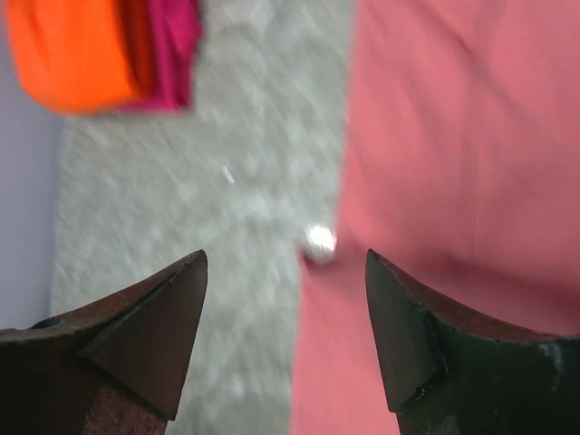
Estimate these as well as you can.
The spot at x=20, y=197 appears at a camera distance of 0.506 m.
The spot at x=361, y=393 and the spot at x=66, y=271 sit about 0.472 m from each other.
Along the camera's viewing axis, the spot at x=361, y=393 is 0.213 m out.
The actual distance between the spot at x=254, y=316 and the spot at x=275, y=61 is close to 0.192 m.
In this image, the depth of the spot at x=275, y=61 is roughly 0.245 m.
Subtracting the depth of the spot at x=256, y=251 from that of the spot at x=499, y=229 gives -0.113 m.
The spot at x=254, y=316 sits 0.283 m from the camera.
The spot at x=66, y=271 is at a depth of 0.506 m.
